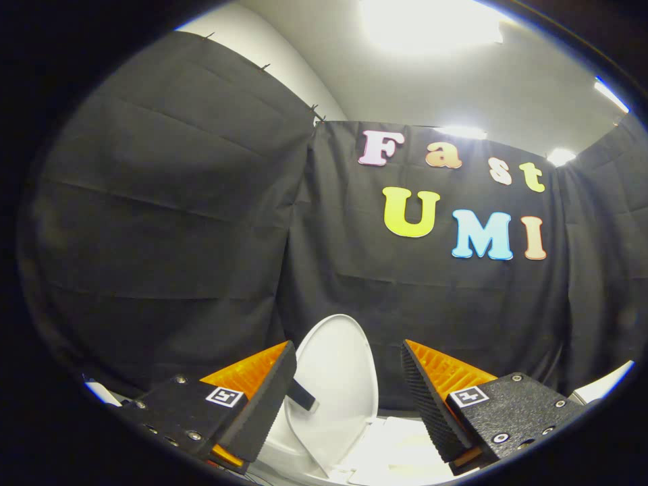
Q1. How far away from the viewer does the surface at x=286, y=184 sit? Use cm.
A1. 117.0 centimetres

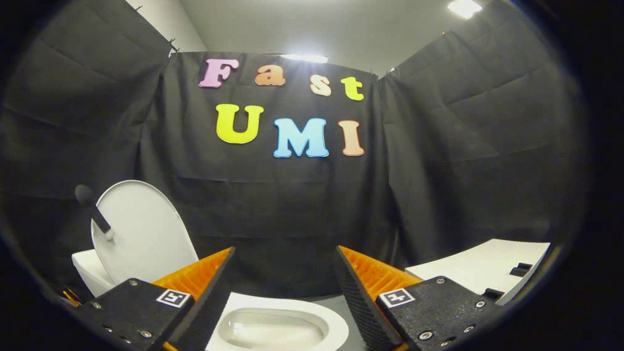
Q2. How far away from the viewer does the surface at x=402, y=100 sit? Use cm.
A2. 131.7 centimetres

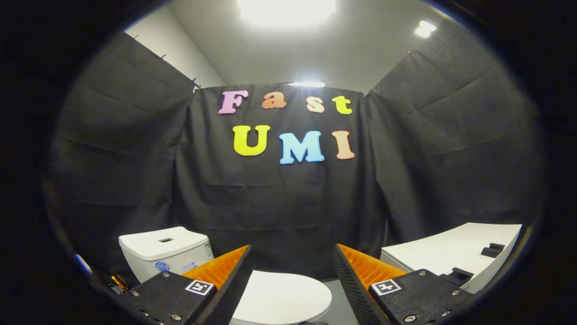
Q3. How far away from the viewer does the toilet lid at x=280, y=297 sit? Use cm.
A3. 35.4 centimetres

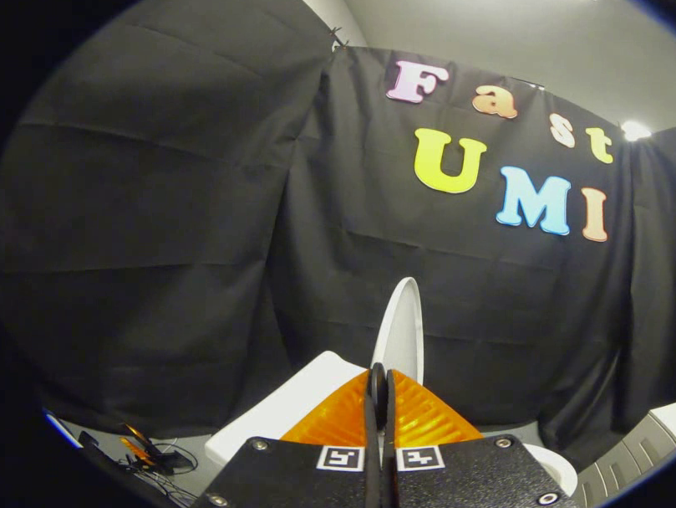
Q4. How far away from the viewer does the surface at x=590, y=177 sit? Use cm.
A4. 87.5 centimetres

